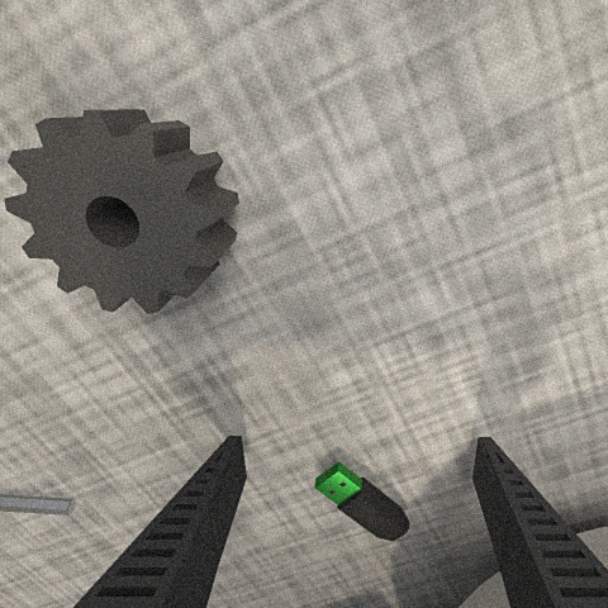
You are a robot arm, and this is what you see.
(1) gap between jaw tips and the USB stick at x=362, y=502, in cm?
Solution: 1.8 centimeters
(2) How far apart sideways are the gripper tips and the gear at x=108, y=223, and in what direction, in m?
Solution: 0.061 meters to the left
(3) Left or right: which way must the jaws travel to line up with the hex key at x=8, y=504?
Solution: Left
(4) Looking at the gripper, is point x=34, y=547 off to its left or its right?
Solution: Left
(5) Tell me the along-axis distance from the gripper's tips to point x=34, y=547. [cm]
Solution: 0.9 centimeters
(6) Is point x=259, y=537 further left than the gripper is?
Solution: Yes
